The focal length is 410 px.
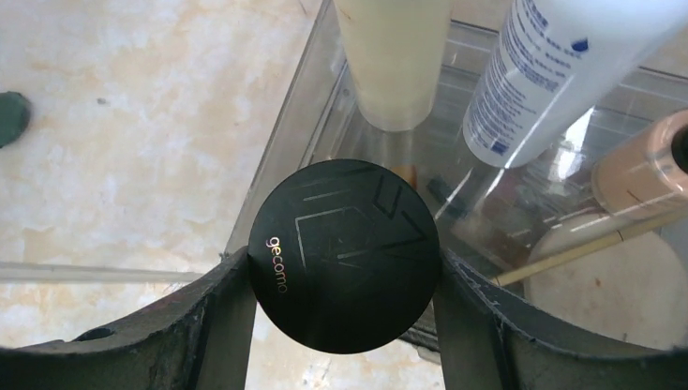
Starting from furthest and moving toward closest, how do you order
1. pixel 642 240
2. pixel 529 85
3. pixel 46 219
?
pixel 46 219 → pixel 642 240 → pixel 529 85

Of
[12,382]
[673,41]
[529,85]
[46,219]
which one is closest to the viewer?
[12,382]

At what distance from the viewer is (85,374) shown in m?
0.050

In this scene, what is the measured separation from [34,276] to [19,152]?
4.61 inches

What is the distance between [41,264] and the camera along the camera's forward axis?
35.3cm

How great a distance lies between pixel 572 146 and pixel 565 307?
0.140m

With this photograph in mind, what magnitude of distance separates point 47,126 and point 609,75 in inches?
17.43

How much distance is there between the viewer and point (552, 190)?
30.3 cm

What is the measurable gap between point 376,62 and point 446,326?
0.098m

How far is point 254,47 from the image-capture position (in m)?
0.372

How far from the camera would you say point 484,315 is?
3.46 inches

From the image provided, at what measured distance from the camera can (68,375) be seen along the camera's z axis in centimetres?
4.8

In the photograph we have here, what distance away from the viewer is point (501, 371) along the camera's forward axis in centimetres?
7.7

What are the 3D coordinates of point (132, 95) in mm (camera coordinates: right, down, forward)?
(-194, -91, 378)

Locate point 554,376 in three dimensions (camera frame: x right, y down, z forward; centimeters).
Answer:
(3.1, 2.6, 5.7)

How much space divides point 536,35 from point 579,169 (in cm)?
22.9

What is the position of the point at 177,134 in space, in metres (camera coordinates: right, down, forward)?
(-0.147, -0.053, 0.363)

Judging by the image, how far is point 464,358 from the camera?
0.102 m

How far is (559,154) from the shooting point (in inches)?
12.11

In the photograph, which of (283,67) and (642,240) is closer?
(642,240)

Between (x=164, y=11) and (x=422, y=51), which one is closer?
(x=422, y=51)

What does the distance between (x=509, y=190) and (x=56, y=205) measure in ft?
1.267

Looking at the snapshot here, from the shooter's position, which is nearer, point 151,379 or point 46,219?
point 151,379
